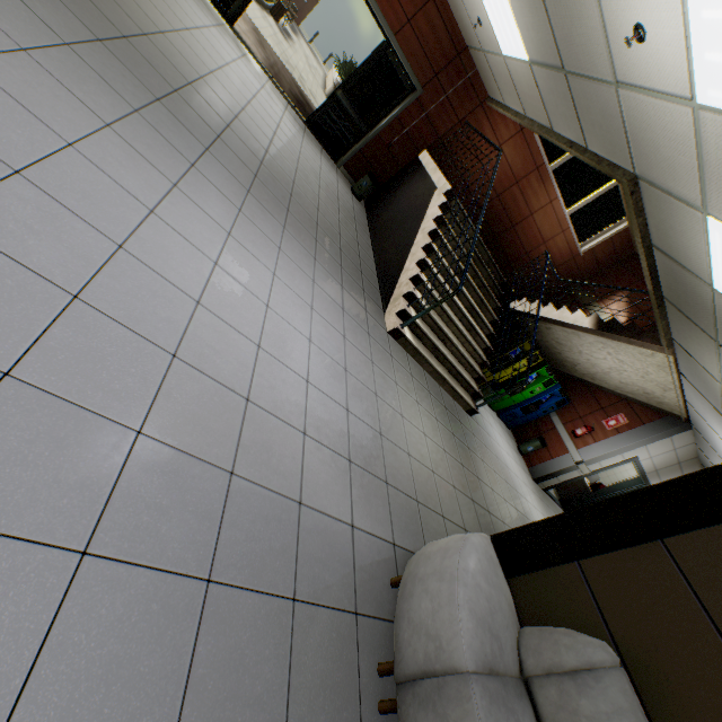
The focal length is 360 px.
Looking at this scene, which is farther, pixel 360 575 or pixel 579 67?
pixel 579 67

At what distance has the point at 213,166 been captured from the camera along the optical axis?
11.2ft

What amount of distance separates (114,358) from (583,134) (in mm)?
5583

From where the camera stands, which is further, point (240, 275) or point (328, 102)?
point (328, 102)

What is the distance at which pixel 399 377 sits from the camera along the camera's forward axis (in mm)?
4684

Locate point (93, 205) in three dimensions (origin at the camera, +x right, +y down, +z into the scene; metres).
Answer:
(-1.50, -0.87, 2.02)

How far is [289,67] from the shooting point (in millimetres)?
13297

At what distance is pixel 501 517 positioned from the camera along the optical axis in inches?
206

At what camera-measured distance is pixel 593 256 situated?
33.6ft

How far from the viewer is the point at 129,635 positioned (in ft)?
4.05

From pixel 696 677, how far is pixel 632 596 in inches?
15.2

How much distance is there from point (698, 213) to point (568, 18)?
7.22 feet

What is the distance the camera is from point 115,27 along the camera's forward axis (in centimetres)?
321

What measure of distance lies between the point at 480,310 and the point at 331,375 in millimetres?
4833

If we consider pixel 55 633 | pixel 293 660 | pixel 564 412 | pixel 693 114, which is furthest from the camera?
pixel 564 412

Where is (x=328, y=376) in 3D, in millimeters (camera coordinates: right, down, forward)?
(-286, 135, 3211)

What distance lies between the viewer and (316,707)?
1.64m

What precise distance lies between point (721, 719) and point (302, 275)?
161 inches

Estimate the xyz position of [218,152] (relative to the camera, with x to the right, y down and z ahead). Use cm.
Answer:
(-144, -209, 363)

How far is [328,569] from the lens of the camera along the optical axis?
2104 mm

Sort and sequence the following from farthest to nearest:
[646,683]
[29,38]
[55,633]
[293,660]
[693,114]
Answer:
[693,114] > [29,38] > [646,683] > [293,660] > [55,633]

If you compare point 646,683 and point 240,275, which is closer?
point 646,683

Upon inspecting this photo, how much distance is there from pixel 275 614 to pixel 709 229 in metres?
4.52
